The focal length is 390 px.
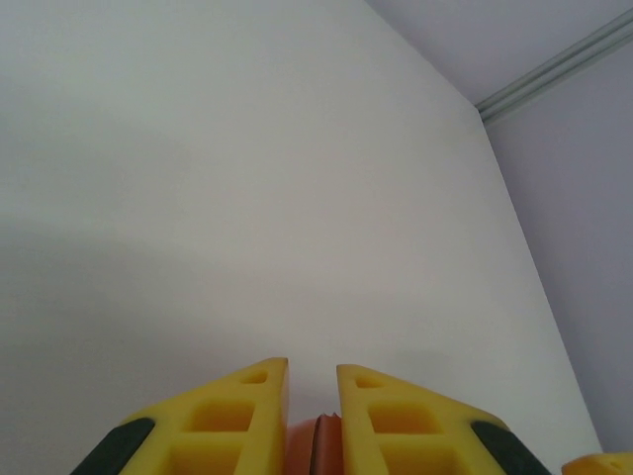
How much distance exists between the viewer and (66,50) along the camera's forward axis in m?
0.179

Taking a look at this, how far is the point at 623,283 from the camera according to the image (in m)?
0.594

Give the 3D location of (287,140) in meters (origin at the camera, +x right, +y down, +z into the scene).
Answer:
(-0.018, -0.067, 0.269)

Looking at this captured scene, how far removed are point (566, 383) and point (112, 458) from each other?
1.881 feet

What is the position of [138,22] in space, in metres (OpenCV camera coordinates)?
(-0.098, -0.121, 0.215)

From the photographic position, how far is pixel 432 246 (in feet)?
1.189

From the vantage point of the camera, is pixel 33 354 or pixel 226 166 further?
pixel 226 166

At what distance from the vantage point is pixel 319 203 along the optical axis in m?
0.269

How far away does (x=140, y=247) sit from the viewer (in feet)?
0.560

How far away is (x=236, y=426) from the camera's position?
0.072m

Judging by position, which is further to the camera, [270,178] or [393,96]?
[393,96]

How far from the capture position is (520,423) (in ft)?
1.175

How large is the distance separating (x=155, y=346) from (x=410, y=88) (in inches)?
16.87

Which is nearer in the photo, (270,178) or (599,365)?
(270,178)

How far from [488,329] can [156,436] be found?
382 millimetres

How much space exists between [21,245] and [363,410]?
0.139 m

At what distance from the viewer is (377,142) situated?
35.9cm

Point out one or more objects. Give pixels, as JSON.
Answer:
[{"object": "box", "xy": [318, 447]}]
